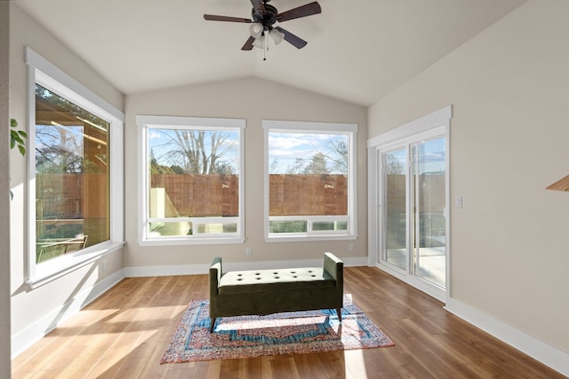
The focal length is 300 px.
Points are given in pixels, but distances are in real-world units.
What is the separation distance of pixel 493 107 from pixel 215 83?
384 cm

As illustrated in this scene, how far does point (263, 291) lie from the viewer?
279cm

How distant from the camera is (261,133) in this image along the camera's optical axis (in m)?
4.95

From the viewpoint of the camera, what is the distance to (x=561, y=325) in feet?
7.07

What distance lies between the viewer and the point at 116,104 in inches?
172

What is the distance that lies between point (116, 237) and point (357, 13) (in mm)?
4353

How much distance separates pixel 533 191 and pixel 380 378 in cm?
190

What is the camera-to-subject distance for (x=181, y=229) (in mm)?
4808

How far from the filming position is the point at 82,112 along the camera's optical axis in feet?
12.2

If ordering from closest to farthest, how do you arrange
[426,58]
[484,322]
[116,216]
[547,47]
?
[547,47] < [484,322] < [426,58] < [116,216]

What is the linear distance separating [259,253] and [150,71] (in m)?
3.11

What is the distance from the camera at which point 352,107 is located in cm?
525

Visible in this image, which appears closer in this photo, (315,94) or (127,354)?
(127,354)

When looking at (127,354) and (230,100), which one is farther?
(230,100)

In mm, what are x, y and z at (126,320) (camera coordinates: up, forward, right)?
(-1349, 3094, -1630)

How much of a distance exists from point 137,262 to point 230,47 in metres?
3.46

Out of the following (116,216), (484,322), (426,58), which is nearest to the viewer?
(484,322)

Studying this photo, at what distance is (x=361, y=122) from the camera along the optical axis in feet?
17.3

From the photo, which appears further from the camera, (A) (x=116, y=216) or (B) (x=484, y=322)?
(A) (x=116, y=216)

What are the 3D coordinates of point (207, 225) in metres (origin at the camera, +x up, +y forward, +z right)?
(-0.58, 4.85, -1.26)

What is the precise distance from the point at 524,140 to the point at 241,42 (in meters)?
3.17

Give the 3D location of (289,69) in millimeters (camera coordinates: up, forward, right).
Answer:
(1772, 4417, 72)

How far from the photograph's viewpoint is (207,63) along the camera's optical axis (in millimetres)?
4145
